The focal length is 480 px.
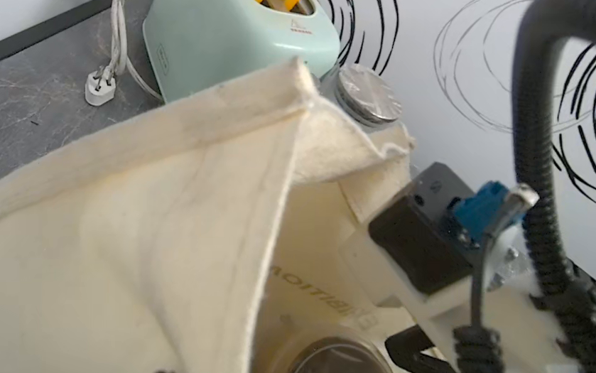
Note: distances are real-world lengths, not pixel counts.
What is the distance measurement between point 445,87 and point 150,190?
26.67 inches

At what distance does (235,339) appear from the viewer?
0.08 metres

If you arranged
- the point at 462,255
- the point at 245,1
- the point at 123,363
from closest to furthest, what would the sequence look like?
the point at 123,363 → the point at 462,255 → the point at 245,1

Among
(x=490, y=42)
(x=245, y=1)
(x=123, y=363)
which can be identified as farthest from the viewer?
(x=490, y=42)

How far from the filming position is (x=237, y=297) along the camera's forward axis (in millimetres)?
86

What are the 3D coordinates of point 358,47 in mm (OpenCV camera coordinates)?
(86, -197, 735)

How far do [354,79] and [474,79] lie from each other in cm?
30.9

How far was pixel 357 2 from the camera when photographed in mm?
699

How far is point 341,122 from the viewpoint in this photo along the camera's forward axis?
0.399ft

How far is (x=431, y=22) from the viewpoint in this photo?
68.7cm

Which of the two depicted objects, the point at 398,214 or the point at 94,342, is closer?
the point at 94,342

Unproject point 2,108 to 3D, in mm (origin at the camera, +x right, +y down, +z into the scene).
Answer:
(-280, -67, 403)

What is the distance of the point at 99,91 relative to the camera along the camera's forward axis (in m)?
0.47

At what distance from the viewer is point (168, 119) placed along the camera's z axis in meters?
0.11

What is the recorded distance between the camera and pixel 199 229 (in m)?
0.10

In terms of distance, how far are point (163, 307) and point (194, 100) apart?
0.04 m

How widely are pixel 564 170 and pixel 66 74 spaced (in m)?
0.67

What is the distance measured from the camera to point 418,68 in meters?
0.72

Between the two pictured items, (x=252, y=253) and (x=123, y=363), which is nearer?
(x=252, y=253)

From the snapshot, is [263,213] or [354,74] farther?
[354,74]

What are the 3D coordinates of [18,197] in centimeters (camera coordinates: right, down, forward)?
(-8.1, 0.4, 12.7)

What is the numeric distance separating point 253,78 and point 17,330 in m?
0.10

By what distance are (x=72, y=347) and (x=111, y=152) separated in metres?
0.05
